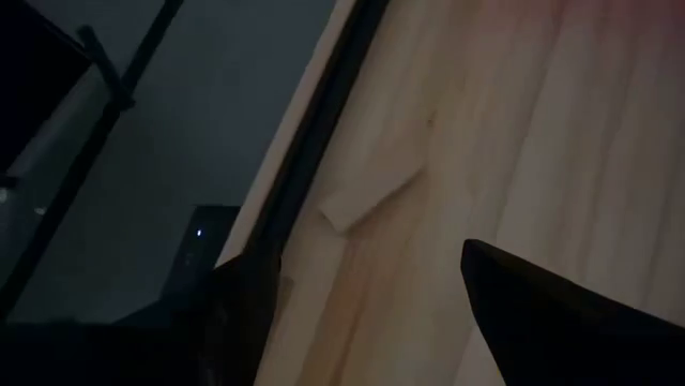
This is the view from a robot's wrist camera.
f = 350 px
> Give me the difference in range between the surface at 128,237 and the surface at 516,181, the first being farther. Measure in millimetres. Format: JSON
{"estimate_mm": 921}
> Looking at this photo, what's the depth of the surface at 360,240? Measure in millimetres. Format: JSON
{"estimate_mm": 237}
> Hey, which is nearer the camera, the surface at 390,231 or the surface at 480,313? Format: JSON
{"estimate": "surface at 480,313"}
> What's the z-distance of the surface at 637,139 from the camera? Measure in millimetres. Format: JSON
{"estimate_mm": 233}
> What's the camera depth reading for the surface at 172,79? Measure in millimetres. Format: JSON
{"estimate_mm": 1294}
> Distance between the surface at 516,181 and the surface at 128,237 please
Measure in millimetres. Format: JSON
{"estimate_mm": 1257}
